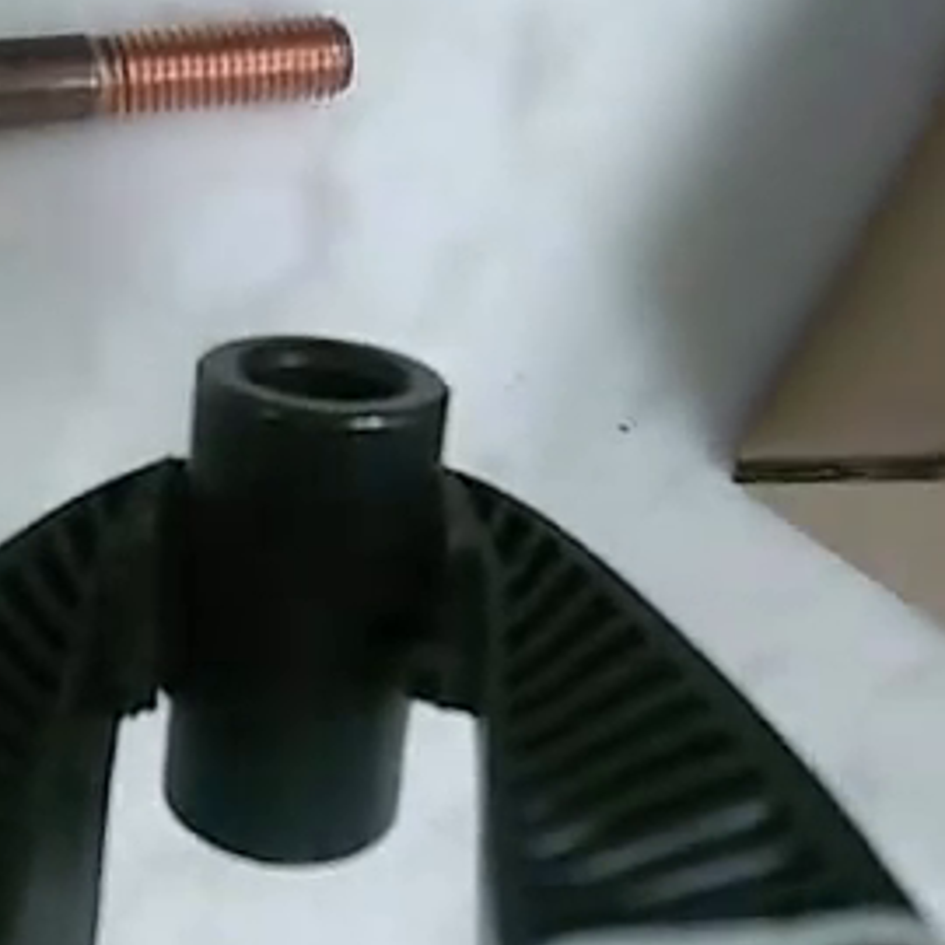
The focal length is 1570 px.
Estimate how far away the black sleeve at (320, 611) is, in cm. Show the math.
True size ≈ 4.1 cm
Endpoints: (320, 337), (320, 862)
Size in the image = 862 - 337 = 525 px
Depth = focal length · true size / size in the image = 1570 · 4.1 / 525 = 12.3 cm
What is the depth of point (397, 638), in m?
0.122
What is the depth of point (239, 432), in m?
0.118
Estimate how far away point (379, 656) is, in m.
0.122
